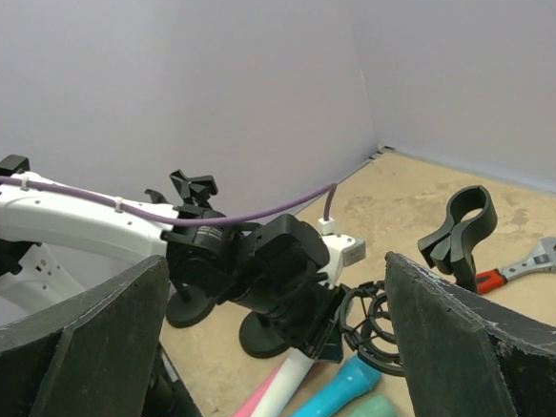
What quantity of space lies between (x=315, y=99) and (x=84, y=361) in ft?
3.153

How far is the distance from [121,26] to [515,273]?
0.773 m

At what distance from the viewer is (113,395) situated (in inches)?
3.96

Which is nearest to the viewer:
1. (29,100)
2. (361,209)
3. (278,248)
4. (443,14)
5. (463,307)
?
(463,307)

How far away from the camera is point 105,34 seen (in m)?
0.720

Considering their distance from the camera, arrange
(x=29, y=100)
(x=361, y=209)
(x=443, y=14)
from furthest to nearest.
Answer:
(x=361, y=209)
(x=443, y=14)
(x=29, y=100)

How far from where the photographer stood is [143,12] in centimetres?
74.0

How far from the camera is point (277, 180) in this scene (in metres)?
1.003

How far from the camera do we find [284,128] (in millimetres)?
971

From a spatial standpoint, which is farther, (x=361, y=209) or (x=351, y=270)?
(x=361, y=209)

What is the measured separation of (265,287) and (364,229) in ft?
1.468

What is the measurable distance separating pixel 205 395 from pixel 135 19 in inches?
25.77

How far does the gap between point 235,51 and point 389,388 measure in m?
0.682

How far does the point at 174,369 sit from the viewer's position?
71.5 centimetres

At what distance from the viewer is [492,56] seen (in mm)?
735

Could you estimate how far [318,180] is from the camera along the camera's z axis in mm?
1071

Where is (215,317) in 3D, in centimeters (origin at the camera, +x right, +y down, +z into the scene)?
(-12.1, 20.8, 79.0)

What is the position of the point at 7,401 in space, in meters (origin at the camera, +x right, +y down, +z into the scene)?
(-0.040, 0.029, 0.061)

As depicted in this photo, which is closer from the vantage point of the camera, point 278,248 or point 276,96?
point 278,248

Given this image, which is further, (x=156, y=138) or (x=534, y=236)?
(x=156, y=138)

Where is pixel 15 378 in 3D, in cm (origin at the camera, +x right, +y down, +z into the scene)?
(-4.0, 2.6, 6.3)

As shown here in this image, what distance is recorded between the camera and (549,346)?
71 millimetres

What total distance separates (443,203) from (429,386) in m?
0.785
